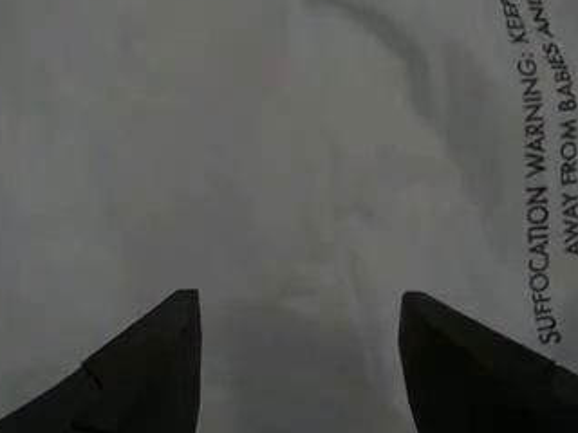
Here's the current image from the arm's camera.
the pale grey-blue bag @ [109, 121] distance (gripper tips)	117 mm
